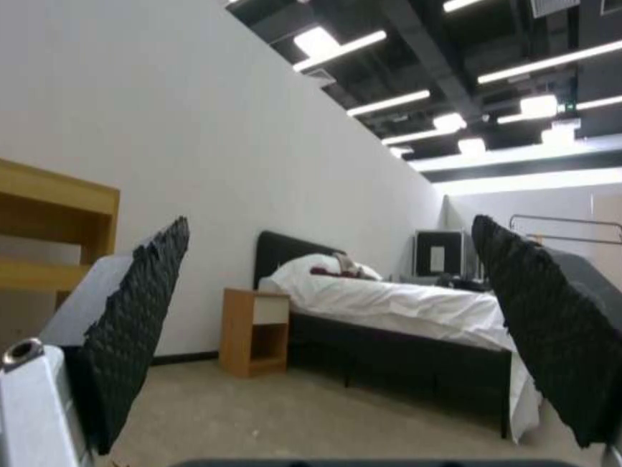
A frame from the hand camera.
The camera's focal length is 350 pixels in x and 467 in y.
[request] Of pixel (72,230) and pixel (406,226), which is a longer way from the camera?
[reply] pixel (406,226)
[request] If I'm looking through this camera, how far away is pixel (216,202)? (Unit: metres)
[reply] 2.72
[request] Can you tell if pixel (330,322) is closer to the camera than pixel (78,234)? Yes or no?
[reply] no
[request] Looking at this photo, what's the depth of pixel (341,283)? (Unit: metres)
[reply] 2.59
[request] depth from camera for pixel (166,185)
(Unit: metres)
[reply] 2.41
